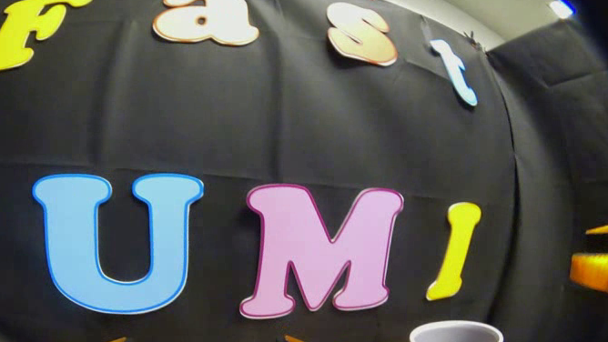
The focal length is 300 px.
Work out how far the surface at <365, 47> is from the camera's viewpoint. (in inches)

26 inches or so.

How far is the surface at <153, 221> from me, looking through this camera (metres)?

That's 0.42 metres.

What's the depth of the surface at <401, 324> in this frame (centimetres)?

About 63 centimetres.

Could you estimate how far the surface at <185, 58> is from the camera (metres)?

Close to 0.48 metres.

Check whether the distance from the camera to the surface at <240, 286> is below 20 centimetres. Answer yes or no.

no

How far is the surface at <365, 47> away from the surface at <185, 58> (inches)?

My estimate is 17 inches.

